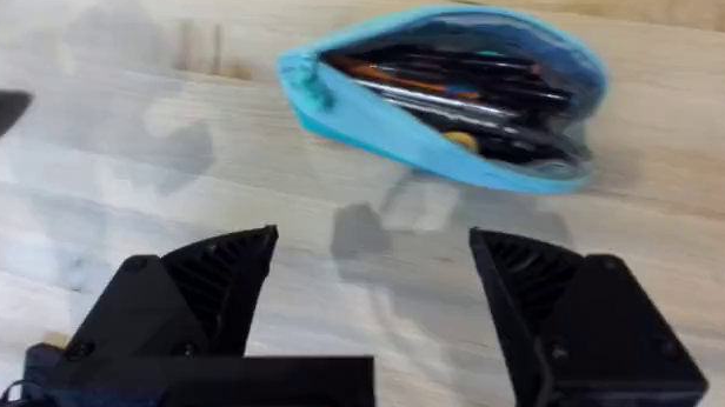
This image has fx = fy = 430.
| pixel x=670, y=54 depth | 32.1 centimetres |
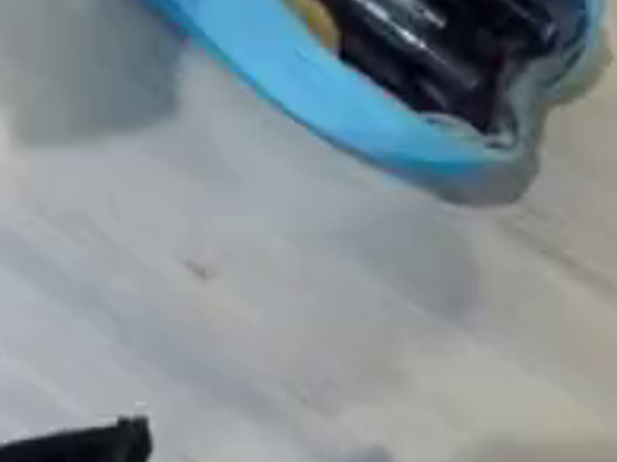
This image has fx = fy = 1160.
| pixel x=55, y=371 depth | 44.9 centimetres |
